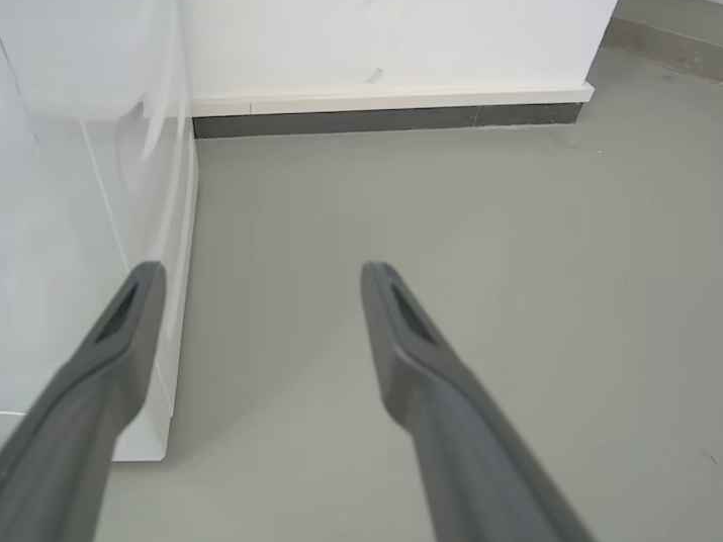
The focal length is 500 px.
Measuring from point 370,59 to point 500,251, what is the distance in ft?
1.208

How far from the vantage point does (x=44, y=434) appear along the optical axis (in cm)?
6.4

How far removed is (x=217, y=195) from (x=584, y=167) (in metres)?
0.608

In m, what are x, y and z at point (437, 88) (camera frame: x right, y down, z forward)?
(0.125, -0.312, 0.881)

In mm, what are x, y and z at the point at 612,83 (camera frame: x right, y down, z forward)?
(503, -385, 1118)

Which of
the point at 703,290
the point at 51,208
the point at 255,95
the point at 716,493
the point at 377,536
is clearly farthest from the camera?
the point at 255,95

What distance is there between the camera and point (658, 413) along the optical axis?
608 mm

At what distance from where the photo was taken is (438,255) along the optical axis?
2.399 feet

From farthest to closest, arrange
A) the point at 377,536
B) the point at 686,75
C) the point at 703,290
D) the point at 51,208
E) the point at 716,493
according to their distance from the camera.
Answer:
the point at 686,75 > the point at 703,290 > the point at 716,493 > the point at 377,536 > the point at 51,208

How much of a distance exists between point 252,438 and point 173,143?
1.147ft

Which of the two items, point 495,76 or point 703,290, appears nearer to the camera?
point 703,290

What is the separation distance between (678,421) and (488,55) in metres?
0.580

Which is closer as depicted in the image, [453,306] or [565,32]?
[453,306]

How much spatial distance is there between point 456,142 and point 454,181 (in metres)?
0.117

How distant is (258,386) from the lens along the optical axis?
0.558 meters

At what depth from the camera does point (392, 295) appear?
0.342 ft

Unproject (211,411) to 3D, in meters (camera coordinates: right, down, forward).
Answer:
(-0.163, 0.153, 0.531)

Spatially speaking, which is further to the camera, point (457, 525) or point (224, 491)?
point (224, 491)

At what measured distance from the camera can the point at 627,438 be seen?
58.2 centimetres

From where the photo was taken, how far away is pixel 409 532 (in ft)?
1.587

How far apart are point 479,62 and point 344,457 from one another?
2.175ft

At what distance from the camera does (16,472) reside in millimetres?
59

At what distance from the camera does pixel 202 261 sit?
67.5 cm
